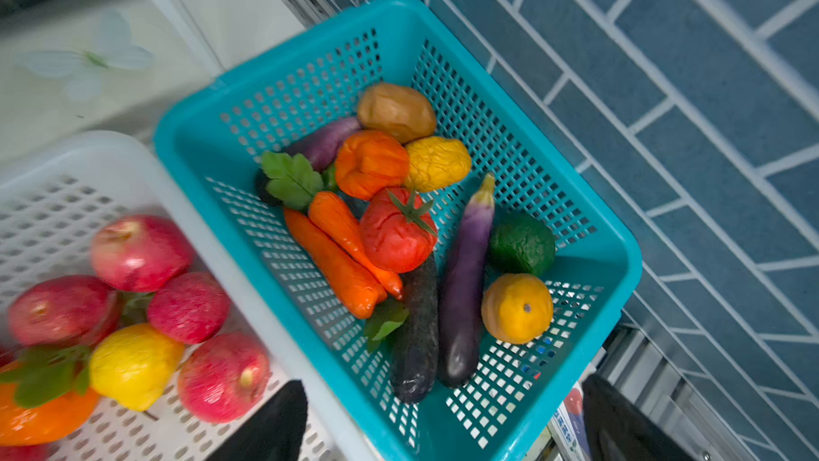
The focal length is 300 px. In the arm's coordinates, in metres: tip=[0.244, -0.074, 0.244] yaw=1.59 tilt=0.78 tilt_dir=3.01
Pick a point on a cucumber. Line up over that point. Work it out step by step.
Cucumber: at (415, 340)
Where the gripper would land: (405, 347)
Error right in the image ≈ 0.008 m
Error up in the image ≈ 0.005 m
Image right, in the arm's axes = (cos(yaw), sin(yaw)) = (cos(1.59), sin(1.59)) = (-0.019, 1.000)
Image up, in the arm's axes = (-sin(yaw), cos(yaw)) = (-1.000, -0.019)
Move = error right × image right + error up × image up = 0.008 × (-0.019, 1.000) + 0.005 × (-1.000, -0.019) = (-0.005, 0.008) m
New position = tip + move = (0.244, -0.074) + (-0.005, 0.008) = (0.239, -0.066) m
Distance to move = √((-0.005)² + 0.008²) = 0.009 m
Lined up to begin with (within 0.02 m)? 0.009 < 0.02, so yes
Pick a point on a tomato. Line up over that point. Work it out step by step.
Tomato: at (398, 235)
Where the gripper would land: (405, 347)
Error right in the image ≈ -0.009 m
Error up in the image ≈ 0.085 m
Image right, in the arm's axes = (cos(yaw), sin(yaw)) = (cos(1.59), sin(1.59)) = (-0.019, 1.000)
Image up, in the arm's axes = (-sin(yaw), cos(yaw)) = (-1.000, -0.019)
Move = error right × image right + error up × image up = -0.009 × (-0.019, 1.000) + 0.085 × (-1.000, -0.019) = (-0.085, -0.011) m
New position = tip + move = (0.244, -0.074) + (-0.085, -0.011) = (0.159, -0.085) m
Distance to move = √((-0.085)² + (-0.011)²) = 0.086 m
Lined up to begin with (within 0.02 m)? 0.086 ≥ 0.02, so no
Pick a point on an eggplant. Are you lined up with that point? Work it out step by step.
Eggplant: at (463, 292)
Where the gripper would land: (405, 347)
Error right in the image ≈ 0.056 m
Error up in the image ≈ 0.045 m
Image right, in the arm's axes = (cos(yaw), sin(yaw)) = (cos(1.59), sin(1.59)) = (-0.019, 1.000)
Image up, in the arm's axes = (-sin(yaw), cos(yaw)) = (-1.000, -0.019)
Move = error right × image right + error up × image up = 0.056 × (-0.019, 1.000) + 0.045 × (-1.000, -0.019) = (-0.046, 0.055) m
New position = tip + move = (0.244, -0.074) + (-0.046, 0.055) = (0.198, -0.019) m
Distance to move = √((-0.046)² + 0.055²) = 0.072 m
Lined up (within 0.02 m)? 0.072 ≥ 0.02, so no
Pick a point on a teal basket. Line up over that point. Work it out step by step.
Teal basket: at (303, 89)
Where the gripper would land: (405, 347)
Error right in the image ≈ -0.106 m
Error up in the image ≈ 0.220 m
Image right, in the arm's axes = (cos(yaw), sin(yaw)) = (cos(1.59), sin(1.59)) = (-0.019, 1.000)
Image up, in the arm's axes = (-sin(yaw), cos(yaw)) = (-1.000, -0.019)
Move = error right × image right + error up × image up = -0.106 × (-0.019, 1.000) + 0.220 × (-1.000, -0.019) = (-0.218, -0.110) m
New position = tip + move = (0.244, -0.074) + (-0.218, -0.110) = (0.026, -0.184) m
Distance to move = √((-0.218)² + (-0.110)²) = 0.244 m
Lined up to begin with (within 0.02 m)? 0.244 ≥ 0.02, so no
